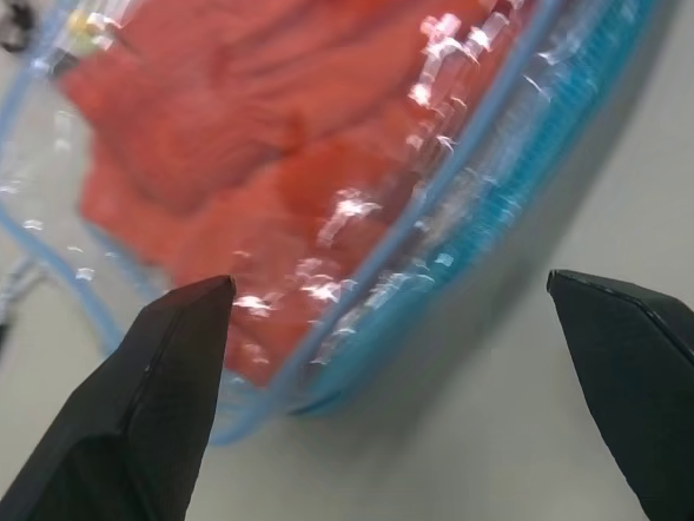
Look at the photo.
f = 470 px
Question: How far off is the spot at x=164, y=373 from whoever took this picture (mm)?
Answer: 64

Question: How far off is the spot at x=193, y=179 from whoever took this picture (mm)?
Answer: 150

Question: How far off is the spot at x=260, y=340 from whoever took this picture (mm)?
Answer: 120

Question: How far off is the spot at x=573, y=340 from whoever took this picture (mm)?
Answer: 91

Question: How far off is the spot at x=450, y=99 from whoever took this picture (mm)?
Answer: 112

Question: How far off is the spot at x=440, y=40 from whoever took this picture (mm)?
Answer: 113

